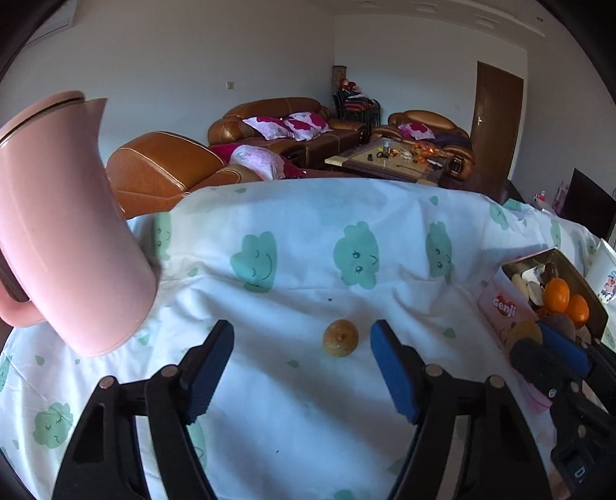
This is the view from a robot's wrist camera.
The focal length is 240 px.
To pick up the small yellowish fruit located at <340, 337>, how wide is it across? A gripper closing on the small yellowish fruit located at <340, 337> needs an opening of about 2.5 centimetres.
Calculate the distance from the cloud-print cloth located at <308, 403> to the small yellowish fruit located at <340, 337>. The cloud-print cloth located at <308, 403> and the small yellowish fruit located at <340, 337> are 5.0 centimetres apart.
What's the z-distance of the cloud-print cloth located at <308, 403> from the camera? The cloud-print cloth located at <308, 403> sits 13.0 centimetres from the camera.
